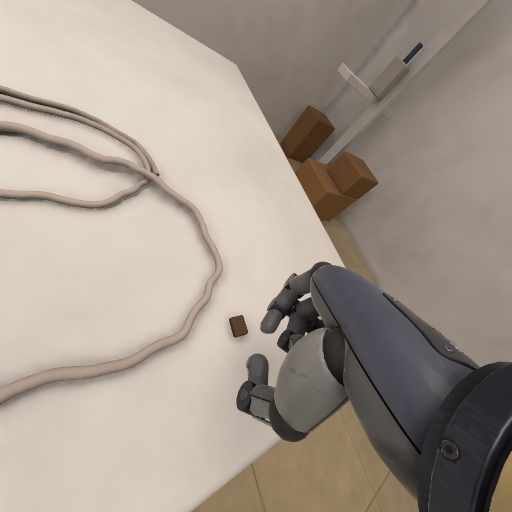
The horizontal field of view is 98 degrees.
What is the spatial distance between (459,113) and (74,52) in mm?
2444

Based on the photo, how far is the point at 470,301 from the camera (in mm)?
1728

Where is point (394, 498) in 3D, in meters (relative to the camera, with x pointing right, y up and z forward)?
(0.725, -1.269, 1.163)

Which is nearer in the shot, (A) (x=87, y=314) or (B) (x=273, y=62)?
(A) (x=87, y=314)

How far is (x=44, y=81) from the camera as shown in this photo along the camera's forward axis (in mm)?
377

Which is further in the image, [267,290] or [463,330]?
[463,330]

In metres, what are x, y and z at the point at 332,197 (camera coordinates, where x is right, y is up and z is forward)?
(0.658, 0.503, 1.913)

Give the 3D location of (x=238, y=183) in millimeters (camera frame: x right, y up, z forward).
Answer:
(-42, 176, 540)

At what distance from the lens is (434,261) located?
1892 mm

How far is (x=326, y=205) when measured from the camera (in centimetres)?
200.9

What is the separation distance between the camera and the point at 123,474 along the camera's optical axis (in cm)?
20.7

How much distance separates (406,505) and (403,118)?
9.081ft

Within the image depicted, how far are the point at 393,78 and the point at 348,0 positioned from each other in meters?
0.82

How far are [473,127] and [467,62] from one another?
503 mm

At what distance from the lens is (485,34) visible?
1.61 metres

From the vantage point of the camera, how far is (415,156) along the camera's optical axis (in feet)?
6.46

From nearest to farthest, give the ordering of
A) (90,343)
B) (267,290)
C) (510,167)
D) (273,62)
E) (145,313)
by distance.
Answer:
(90,343)
(145,313)
(267,290)
(510,167)
(273,62)

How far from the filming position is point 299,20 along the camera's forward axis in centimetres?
177.1

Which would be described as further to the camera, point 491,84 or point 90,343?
point 491,84

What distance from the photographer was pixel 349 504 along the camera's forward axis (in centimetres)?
102.2

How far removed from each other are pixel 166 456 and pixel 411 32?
10.287ft

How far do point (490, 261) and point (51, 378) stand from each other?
2393 millimetres

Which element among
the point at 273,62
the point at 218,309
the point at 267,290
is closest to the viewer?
the point at 218,309
